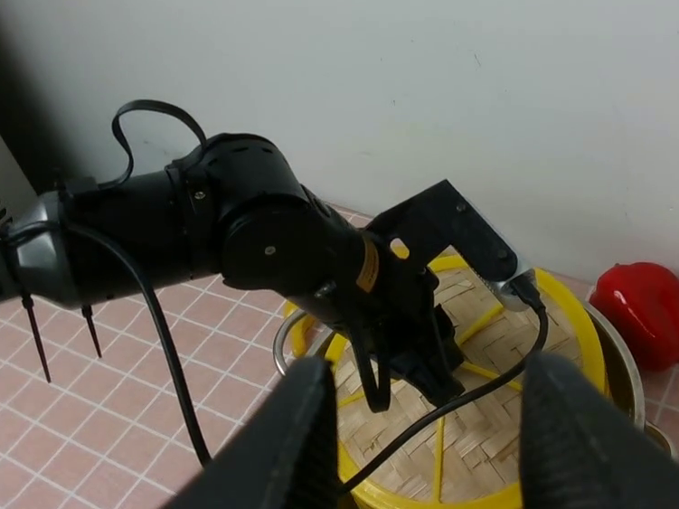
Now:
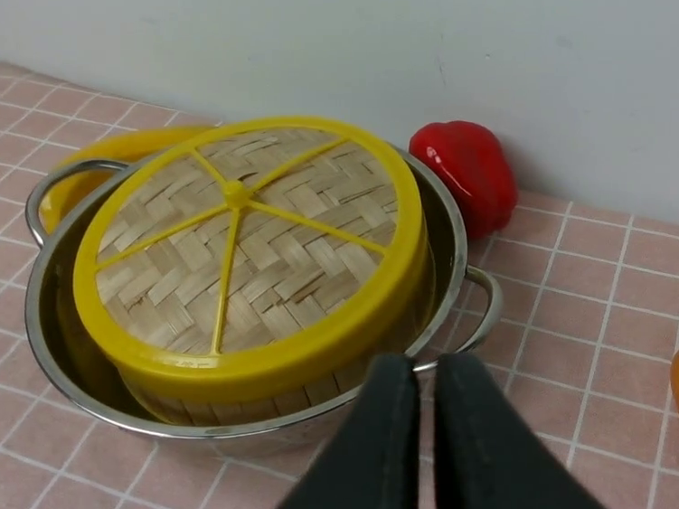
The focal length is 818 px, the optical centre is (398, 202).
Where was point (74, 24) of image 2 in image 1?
[303, 153]
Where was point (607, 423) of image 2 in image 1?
out of view
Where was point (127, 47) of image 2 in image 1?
[346, 173]
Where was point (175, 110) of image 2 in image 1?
hidden
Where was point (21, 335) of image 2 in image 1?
hidden
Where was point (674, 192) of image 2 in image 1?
out of view
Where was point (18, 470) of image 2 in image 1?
out of view
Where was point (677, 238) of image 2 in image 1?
out of view
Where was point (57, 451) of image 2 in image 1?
out of view
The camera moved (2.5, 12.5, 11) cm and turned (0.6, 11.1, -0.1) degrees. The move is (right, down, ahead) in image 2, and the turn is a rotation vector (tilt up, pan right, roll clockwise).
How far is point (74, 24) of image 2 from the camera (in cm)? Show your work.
Match in image 1: (303, 153)
Lens distortion: small
Corrected for the turn = (303, 153) rotated by (-0.6, -11.1, 0.1) degrees = (137, 159)
Shift in y = 159 - 24 = 135 px
Pixels from centre = 159 - 202 = -43 px
Depth = (focal length · move down - pixels from centre · move ahead) / shift = (818 · 12.5 - (-43) · 11) / 135 = (10225 - (-473)) / 135 = 10698 / 135 = 79.2 cm
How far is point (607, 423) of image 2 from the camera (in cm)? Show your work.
Match in image 1: out of view, so can't triangulate
Estimated depth ≈ 49.5 cm
